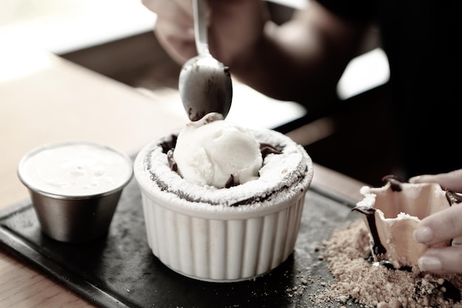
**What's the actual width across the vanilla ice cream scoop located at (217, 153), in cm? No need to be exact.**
5cm

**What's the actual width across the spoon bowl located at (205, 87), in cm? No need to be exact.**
3cm

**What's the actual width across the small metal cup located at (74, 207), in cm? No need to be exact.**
6cm

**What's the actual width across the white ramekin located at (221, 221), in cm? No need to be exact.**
8cm

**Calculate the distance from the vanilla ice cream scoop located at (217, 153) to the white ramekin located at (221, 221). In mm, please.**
38mm

